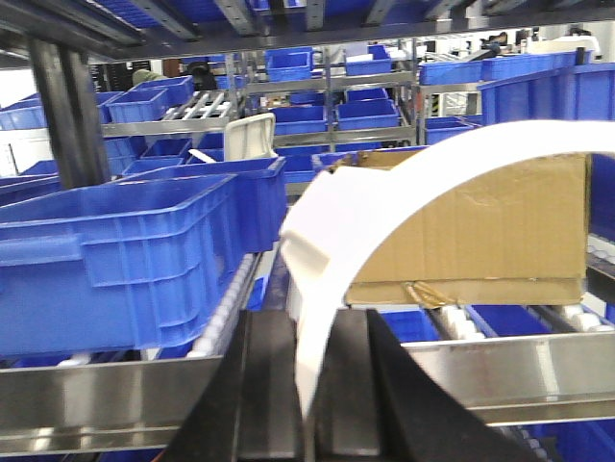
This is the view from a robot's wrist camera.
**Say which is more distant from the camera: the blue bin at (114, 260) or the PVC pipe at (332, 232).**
The blue bin.

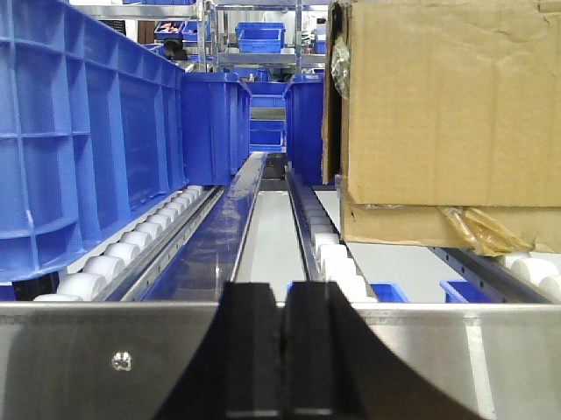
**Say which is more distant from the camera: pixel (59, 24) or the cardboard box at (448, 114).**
The cardboard box at (448, 114).

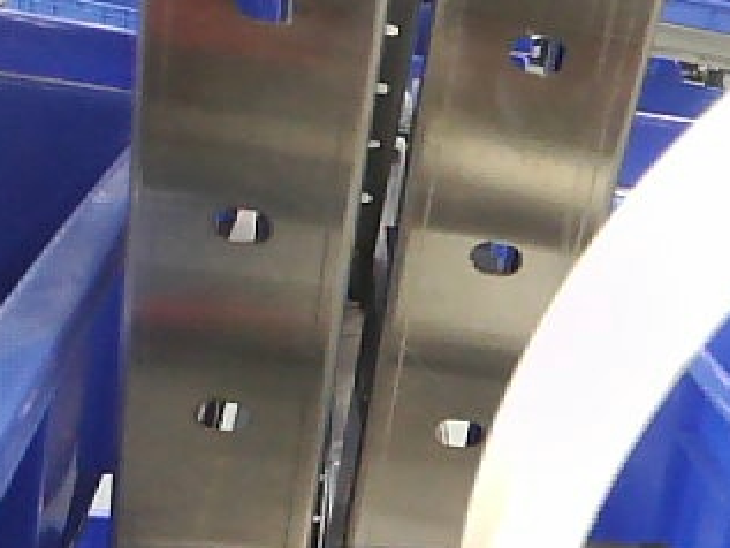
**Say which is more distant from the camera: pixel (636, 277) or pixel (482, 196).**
Pixel (482, 196).

